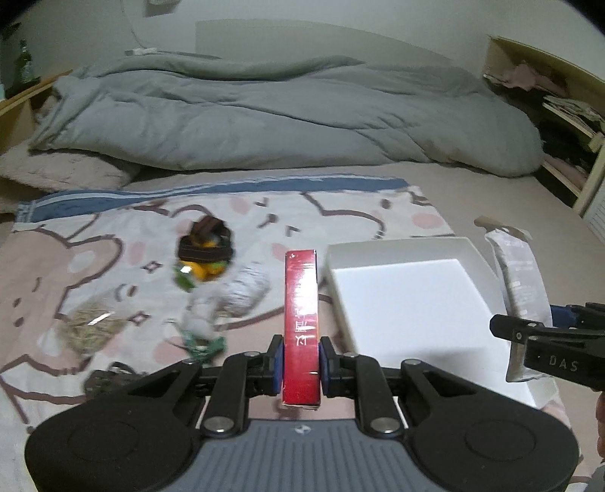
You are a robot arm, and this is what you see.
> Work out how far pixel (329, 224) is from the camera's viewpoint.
50.8 centimeters
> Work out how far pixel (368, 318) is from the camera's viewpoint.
38.1 centimeters
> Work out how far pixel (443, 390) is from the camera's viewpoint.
8.0 centimeters
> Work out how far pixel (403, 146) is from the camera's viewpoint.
72.2 centimeters
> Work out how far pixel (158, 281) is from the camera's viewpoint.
39.6 centimeters
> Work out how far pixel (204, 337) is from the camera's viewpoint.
31.9 centimeters
